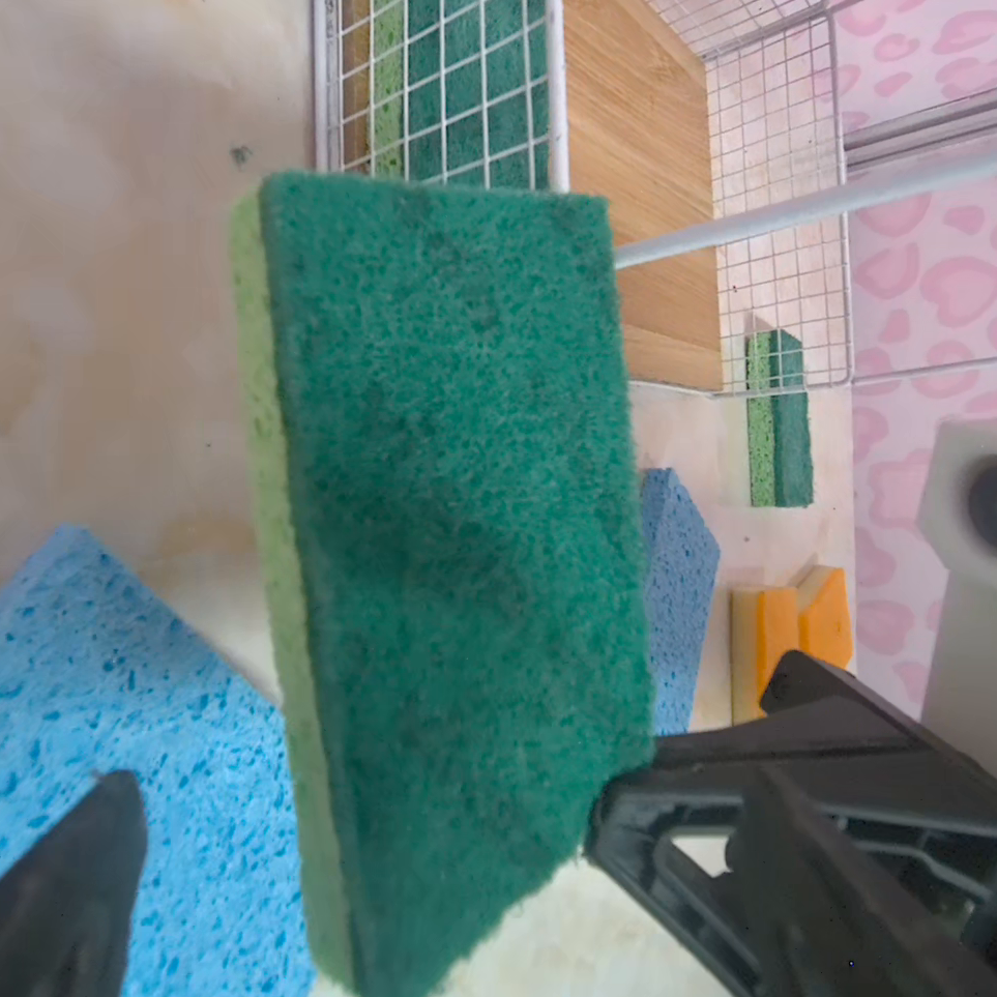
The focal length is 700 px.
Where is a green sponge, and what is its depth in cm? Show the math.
Pixel: (430, 305)
Endpoints: (417, 185), (487, 933)
Apparent size = √((487 − 417)² + (933 − 185)²) = 751 px
Real size ≈ 11.3 cm
Distance = focal length × real size / apparent size = 700 × 11.3 / 751 = 10.5 cm
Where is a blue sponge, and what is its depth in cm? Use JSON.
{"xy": [78, 685], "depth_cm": 13.9}
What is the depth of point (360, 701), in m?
0.100
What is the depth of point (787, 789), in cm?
8.5
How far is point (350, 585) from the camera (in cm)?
10.0
